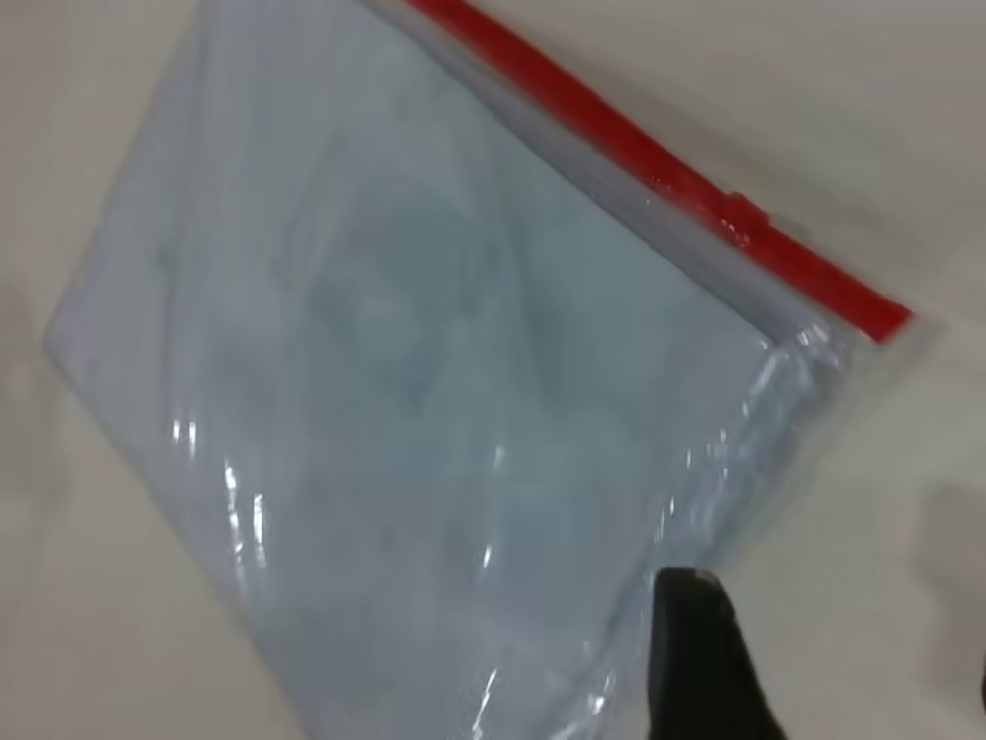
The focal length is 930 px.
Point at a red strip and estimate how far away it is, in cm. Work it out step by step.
Location: (573, 104)
Edges: (643, 181), (665, 150)
Size in the image = sqrt((665 - 643)^2 + (181 - 150)^2) = 38 px
Actual size ≈ 1.1 cm
Depth = focal length * actual size / size in the image = 930 * 1.1 / 38 = 26.9 cm
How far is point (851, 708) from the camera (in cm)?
23.8
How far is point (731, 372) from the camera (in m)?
0.26
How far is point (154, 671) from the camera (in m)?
0.40
